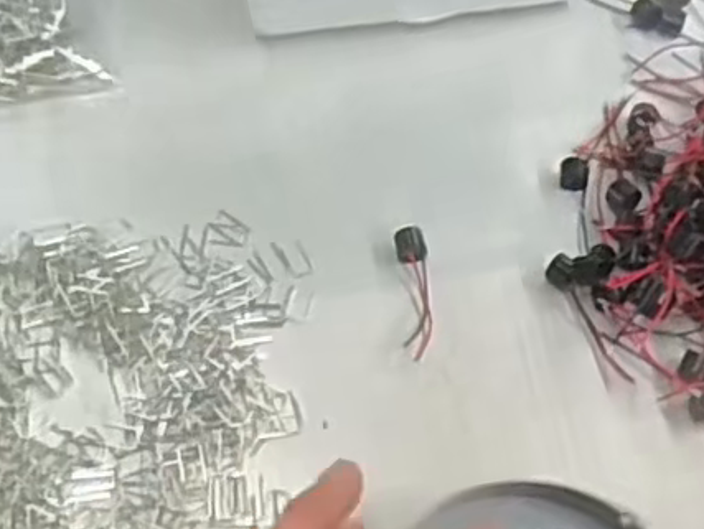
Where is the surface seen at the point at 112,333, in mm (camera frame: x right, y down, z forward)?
(-87, 25, 359)

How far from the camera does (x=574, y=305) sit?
0.367 meters

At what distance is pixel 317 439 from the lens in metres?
0.345

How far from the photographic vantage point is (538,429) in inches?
13.53

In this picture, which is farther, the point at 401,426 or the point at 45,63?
the point at 45,63

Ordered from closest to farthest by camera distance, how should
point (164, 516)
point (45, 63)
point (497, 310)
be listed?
point (164, 516)
point (497, 310)
point (45, 63)

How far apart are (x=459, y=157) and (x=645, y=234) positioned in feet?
0.277

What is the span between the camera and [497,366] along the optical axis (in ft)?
1.172

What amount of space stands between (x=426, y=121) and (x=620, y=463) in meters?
0.167

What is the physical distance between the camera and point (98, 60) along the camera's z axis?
0.433m

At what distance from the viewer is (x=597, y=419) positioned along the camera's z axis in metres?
0.346

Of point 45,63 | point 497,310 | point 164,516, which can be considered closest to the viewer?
point 164,516

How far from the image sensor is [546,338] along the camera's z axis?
1.192 ft

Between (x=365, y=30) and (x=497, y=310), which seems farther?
(x=365, y=30)

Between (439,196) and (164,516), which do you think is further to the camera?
(439,196)

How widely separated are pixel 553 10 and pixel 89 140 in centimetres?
21.6

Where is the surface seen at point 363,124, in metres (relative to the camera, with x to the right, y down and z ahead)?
(0.005, -0.060, 0.416)

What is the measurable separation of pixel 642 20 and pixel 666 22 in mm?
11

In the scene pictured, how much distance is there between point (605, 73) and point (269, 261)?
0.173 meters

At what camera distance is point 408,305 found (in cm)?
37.1

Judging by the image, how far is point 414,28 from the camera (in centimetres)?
44.6

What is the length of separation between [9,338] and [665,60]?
0.293 metres

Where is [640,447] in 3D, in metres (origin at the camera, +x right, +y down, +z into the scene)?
(0.104, 0.066, 0.341)
